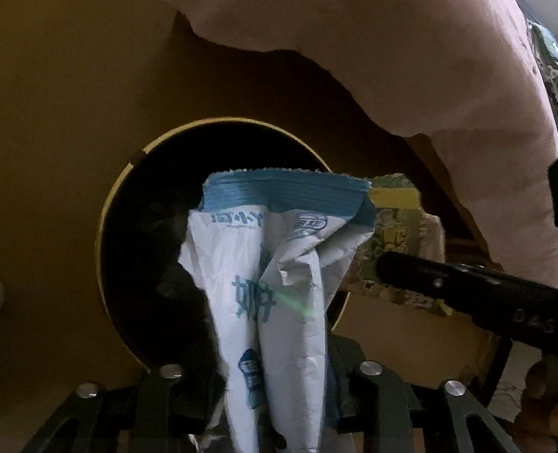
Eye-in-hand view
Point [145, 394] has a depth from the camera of 2.2 in.
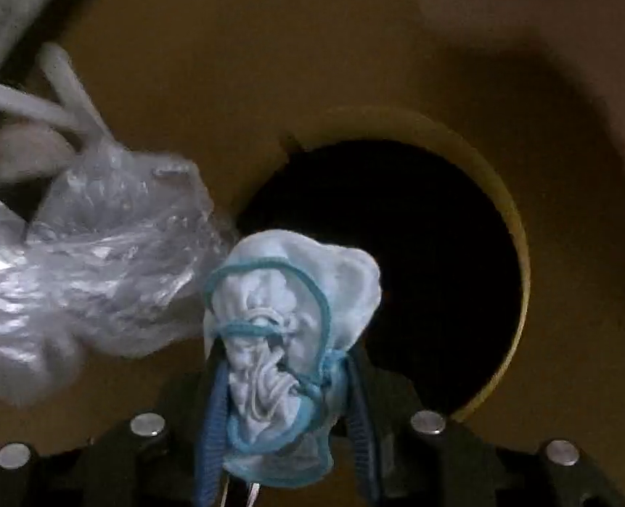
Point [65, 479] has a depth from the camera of 2.5 in.
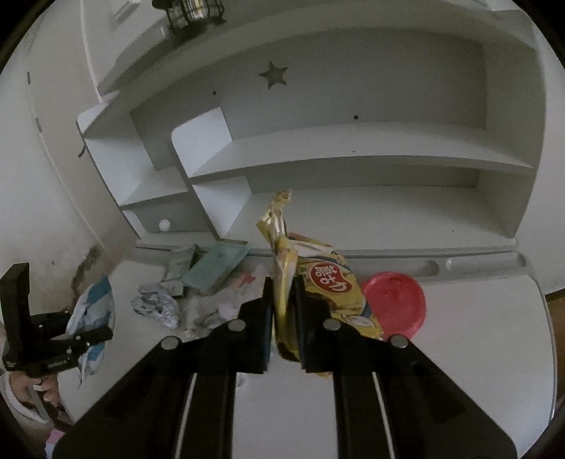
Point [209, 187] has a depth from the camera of 12.6 in.
